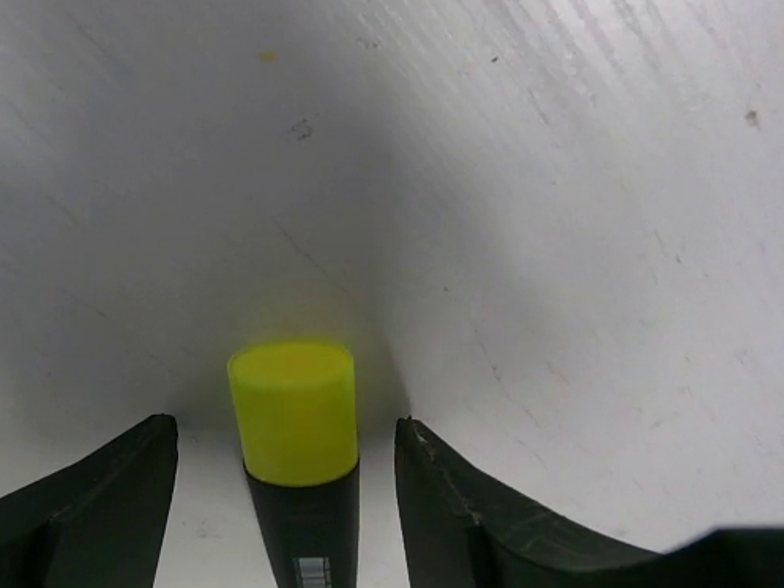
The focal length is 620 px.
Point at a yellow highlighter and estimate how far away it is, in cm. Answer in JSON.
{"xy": [294, 387], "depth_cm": 12.8}
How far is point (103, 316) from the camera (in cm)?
13.1
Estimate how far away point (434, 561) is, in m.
0.10
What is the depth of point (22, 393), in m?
0.15
